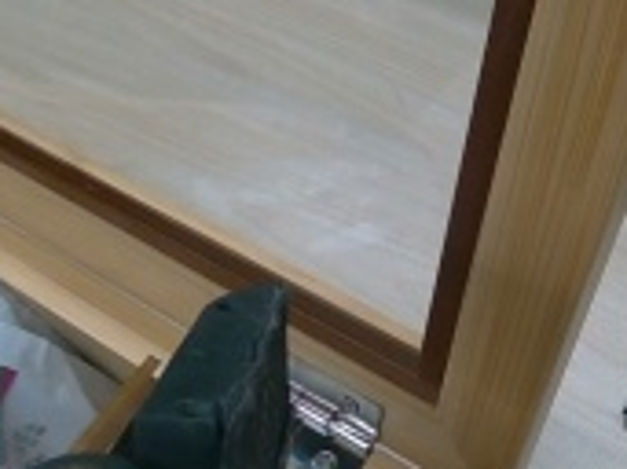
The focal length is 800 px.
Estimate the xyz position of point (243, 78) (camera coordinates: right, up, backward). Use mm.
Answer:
(-27, 63, -336)

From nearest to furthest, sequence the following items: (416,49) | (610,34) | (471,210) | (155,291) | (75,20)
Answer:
(610,34)
(471,210)
(155,291)
(416,49)
(75,20)

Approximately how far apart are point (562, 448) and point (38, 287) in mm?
149

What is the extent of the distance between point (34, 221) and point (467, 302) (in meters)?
0.118

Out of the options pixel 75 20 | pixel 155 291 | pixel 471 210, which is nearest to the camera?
pixel 471 210

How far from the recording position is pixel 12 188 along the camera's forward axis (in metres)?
0.202

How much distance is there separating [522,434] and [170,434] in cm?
8.4

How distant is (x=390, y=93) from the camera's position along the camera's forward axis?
31.8 centimetres

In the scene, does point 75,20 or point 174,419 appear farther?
point 75,20

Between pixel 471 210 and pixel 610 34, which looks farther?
pixel 471 210

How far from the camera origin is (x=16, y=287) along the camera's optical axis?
0.195 m

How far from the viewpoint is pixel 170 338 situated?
0.591 feet

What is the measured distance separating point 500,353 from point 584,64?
0.051m

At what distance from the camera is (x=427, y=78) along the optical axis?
1.051ft

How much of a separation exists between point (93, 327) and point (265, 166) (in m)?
0.134

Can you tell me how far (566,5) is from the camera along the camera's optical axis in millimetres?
98

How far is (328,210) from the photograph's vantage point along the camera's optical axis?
28.9 centimetres

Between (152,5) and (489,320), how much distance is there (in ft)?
0.945

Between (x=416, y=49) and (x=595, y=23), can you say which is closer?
(x=595, y=23)

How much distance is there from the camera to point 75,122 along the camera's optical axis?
0.334m

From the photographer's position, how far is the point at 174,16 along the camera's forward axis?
365 millimetres

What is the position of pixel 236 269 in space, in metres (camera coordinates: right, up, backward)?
(-0.016, -0.008, -0.171)

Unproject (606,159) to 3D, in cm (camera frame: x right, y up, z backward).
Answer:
(3.9, 1.0, -10.4)
